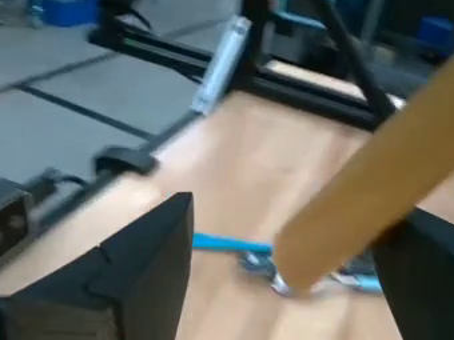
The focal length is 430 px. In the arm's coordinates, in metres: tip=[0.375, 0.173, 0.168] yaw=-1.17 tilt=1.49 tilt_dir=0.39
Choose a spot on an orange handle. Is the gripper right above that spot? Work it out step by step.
Orange handle: pixel (410, 152)
Going straight down, the gripper lands at: (280, 207)
Error right in the image ≈ 0.016 m
Error up in the image ≈ -0.024 m (measured parallel to the ground, though from here the point appears above the landing spot)
Image right, in the arm's axes = (cos(yaw), sin(yaw)) = (cos(-1.17), sin(-1.17)) = (0.390, -0.921)
Image up, in the arm's axes = (-sin(yaw), cos(yaw)) = (0.921, 0.390)
Move = error right · image right + error up · image up = 0.016 · (0.390, -0.921) + (-0.024) · (0.921, 0.390) = (-0.016, -0.024) m
New position = tip + move = (0.375, 0.173) + (-0.016, -0.024) = (0.359, 0.149) m
Length of the move = √((-0.016)² + (-0.024)²) = 0.029 m
Lined up (within 0.02 m)? 0.029 ≥ 0.02, so no
